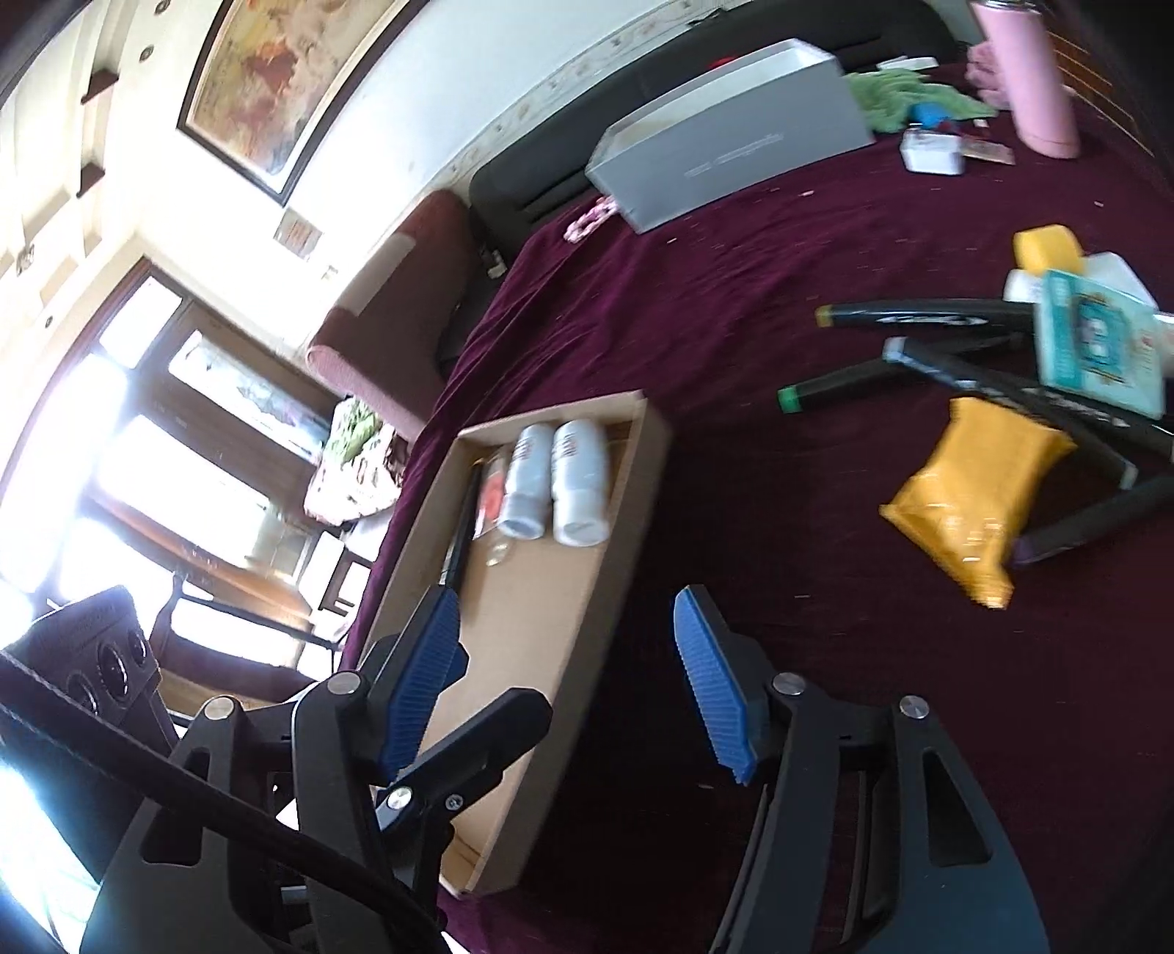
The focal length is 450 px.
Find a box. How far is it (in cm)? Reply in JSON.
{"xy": [687, 137], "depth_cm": 31.4}
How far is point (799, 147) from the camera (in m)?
0.287
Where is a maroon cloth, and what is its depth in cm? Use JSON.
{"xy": [715, 343], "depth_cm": 28.0}
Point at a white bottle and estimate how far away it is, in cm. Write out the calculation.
Location: (580, 448)
Endpoints: (552, 484), (608, 481)
Span in the image = sqrt((608 - 552)^2 + (484 - 481)^2) = 56 px
Real span: about 3.2 cm
Distance = focal length * real span / span in the image = 450 * 3.2 / 56 = 25.7 cm
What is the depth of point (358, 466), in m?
1.898
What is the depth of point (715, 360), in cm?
27.4
